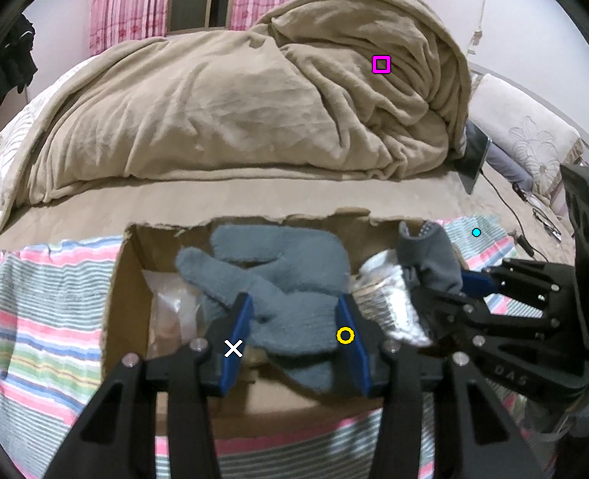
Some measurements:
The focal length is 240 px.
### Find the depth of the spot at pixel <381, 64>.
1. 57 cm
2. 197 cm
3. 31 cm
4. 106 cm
3.

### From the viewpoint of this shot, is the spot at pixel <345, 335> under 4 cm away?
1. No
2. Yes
1.

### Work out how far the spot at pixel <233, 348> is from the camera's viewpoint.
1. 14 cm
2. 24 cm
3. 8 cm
3.

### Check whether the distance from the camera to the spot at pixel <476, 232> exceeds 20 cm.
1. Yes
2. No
1.

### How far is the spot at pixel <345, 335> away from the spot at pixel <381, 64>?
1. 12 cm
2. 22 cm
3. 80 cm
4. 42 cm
4.

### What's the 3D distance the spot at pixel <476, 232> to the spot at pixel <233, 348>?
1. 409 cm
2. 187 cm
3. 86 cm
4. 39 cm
4.

